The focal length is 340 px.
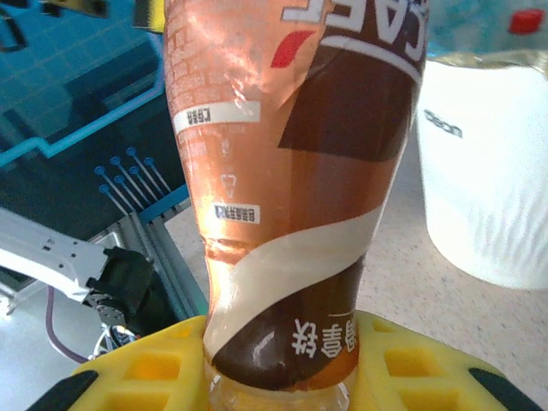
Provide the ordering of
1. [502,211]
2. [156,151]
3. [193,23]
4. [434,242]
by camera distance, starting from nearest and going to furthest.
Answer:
[193,23] < [502,211] < [434,242] < [156,151]

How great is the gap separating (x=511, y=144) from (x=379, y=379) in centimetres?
27.2

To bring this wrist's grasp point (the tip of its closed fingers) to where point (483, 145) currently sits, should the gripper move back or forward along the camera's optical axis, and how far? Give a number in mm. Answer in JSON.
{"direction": "forward", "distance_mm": 189}

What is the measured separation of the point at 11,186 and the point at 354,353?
2.433 feet

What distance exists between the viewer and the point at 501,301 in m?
0.41

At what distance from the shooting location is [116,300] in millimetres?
425

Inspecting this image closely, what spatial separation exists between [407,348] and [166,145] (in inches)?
29.06

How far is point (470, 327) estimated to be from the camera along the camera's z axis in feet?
1.30

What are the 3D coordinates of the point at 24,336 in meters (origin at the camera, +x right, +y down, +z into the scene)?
(-0.454, 0.230, 0.599)

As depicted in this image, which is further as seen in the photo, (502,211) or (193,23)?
(502,211)

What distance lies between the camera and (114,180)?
712 millimetres

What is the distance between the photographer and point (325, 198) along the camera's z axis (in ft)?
0.21

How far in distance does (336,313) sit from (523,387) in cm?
3.3

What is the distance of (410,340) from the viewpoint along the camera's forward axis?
0.241ft

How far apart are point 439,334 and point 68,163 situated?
69.2cm

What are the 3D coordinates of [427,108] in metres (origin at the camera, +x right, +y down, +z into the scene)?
(0.147, -0.097, 0.322)

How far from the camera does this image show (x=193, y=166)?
69 millimetres

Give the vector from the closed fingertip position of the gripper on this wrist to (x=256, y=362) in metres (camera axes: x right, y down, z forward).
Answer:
(-0.005, -0.004, -0.025)

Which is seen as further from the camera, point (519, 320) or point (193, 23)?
point (519, 320)

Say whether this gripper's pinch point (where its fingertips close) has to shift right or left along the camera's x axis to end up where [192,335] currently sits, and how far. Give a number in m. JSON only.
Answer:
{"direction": "left", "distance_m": 0.021}

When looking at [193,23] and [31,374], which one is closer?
[193,23]

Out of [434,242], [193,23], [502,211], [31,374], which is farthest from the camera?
[31,374]

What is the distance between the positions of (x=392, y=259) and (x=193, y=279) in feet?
1.08

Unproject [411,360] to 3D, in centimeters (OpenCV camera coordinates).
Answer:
(2.9, 3.2, 7.1)

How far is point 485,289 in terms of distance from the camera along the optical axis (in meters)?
0.42

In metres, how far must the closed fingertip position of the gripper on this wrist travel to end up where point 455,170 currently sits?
0.31

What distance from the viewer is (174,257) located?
0.64 meters
